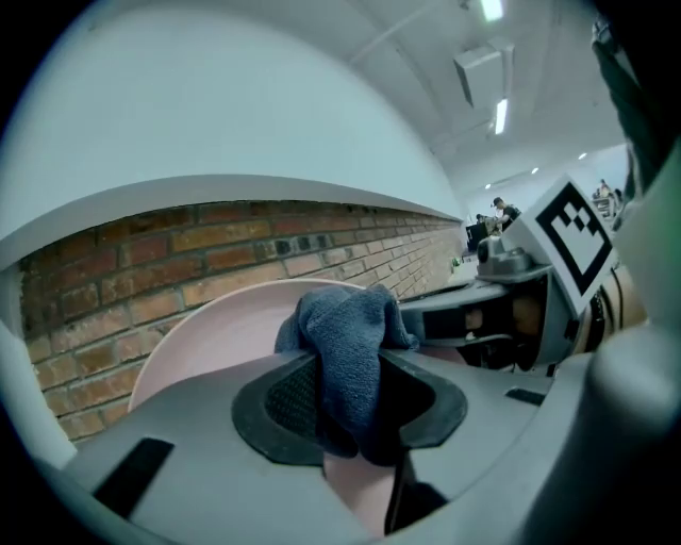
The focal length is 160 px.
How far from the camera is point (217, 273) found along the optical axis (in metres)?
0.293

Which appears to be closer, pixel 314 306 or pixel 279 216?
pixel 314 306

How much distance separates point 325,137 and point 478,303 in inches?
19.82

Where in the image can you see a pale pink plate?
[208,342]

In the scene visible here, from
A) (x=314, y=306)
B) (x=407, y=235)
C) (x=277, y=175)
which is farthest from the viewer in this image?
(x=407, y=235)

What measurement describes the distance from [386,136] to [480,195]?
3.864 metres

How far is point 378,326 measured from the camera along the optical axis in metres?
0.092

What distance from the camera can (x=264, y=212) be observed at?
1.263 feet

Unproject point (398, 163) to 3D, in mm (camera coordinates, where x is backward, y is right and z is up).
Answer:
(-725, 291, 565)

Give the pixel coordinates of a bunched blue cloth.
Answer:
(346,346)

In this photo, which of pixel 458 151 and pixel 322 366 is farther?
pixel 458 151

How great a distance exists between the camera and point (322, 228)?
508mm

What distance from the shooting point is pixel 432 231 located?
1.346 meters

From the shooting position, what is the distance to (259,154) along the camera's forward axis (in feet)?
0.783

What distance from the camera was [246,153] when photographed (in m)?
0.222

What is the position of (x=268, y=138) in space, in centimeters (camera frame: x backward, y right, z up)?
(-25.4, -15.0, 26.9)

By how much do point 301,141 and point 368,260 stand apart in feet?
1.518

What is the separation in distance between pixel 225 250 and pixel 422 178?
1.308m

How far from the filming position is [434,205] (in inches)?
42.78
